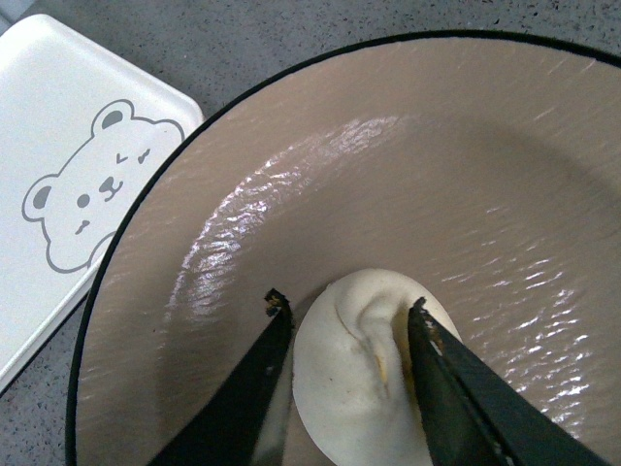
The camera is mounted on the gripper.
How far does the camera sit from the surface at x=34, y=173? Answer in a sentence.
The surface at x=34, y=173 is at a depth of 10.7 inches.
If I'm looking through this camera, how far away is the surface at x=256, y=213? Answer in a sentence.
From where the picture was taken, the surface at x=256, y=213 is about 6.4 inches away.
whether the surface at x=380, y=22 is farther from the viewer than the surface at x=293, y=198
yes
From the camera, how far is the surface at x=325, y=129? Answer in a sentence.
The distance from the camera to the surface at x=325, y=129 comes out to 6.3 inches.
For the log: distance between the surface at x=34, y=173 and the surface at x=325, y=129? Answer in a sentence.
The distance separating the surface at x=34, y=173 and the surface at x=325, y=129 is roughly 9.0 inches.
